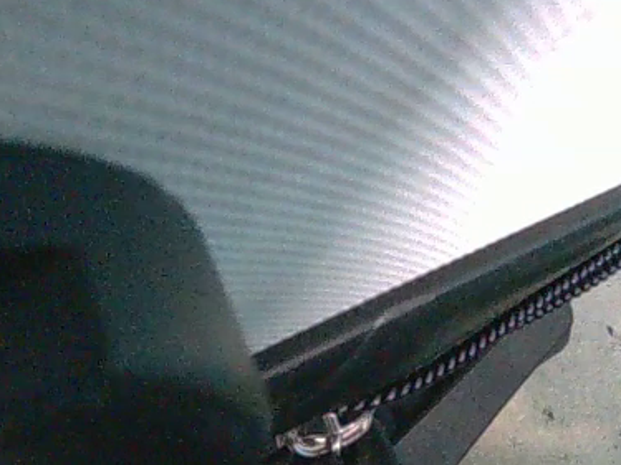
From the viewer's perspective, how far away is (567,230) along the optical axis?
0.240 ft

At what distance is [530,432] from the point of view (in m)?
0.184

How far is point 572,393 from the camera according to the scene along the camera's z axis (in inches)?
7.48

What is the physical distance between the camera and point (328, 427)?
84mm

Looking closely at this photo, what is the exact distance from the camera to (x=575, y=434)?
7.24 inches
